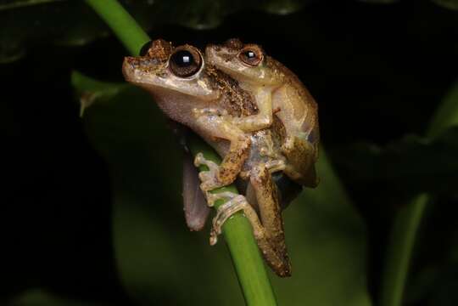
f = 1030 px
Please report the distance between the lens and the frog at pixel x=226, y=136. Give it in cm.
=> 16.1 centimeters
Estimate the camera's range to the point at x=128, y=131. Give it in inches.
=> 7.0 inches
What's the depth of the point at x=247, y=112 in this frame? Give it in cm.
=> 16.8 centimeters
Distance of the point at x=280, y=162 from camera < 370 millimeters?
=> Yes
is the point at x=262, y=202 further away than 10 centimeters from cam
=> Yes
